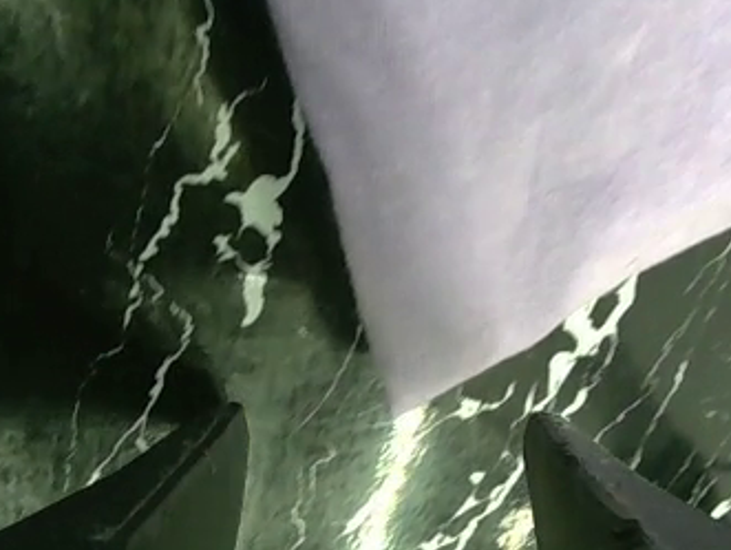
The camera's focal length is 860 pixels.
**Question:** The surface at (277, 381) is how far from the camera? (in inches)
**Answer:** approximately 6.1 inches

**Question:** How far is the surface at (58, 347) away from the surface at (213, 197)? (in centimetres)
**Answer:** approximately 3.2 centimetres

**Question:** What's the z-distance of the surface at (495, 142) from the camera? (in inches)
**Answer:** approximately 5.4 inches

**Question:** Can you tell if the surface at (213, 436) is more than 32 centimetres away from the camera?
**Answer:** no

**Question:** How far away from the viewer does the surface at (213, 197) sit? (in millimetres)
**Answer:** approximately 130 millimetres

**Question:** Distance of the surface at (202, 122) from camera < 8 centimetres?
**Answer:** no

